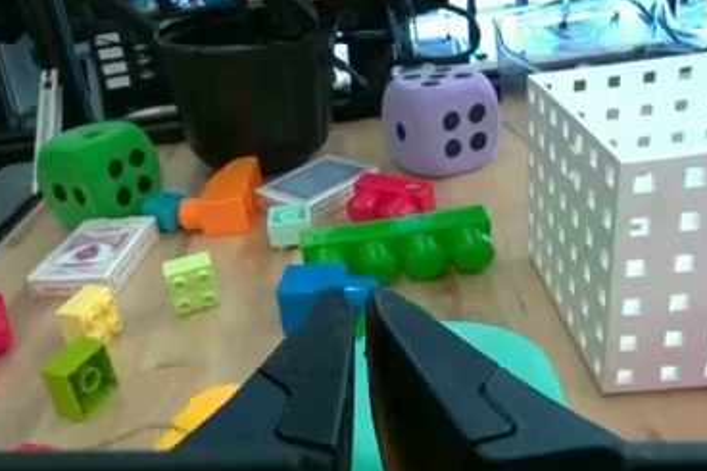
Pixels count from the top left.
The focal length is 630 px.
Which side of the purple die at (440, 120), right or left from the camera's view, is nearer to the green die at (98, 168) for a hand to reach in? Left.
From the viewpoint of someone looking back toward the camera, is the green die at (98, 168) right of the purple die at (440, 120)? Yes.
